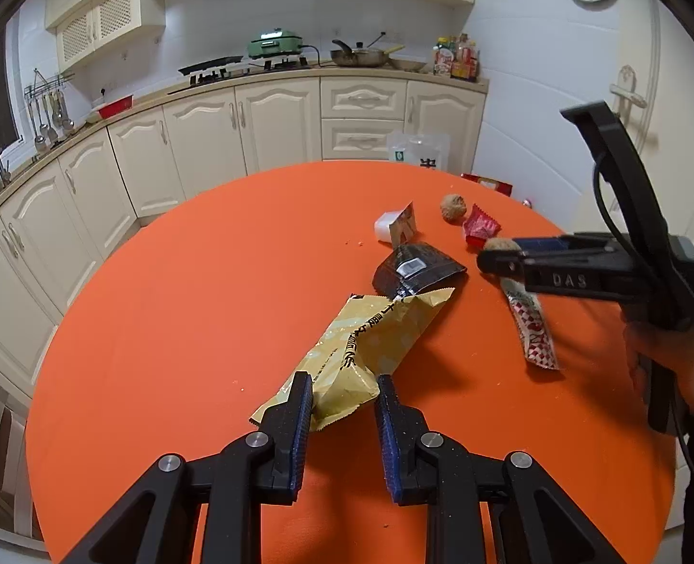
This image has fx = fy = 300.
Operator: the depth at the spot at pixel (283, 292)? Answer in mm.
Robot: about 243 mm
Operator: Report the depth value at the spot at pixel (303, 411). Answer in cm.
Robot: about 9.6 cm
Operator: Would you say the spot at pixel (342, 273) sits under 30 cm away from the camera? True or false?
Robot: true
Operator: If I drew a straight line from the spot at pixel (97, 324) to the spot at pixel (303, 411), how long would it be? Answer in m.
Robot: about 0.245 m
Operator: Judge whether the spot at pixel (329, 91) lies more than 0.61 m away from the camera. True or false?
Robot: true
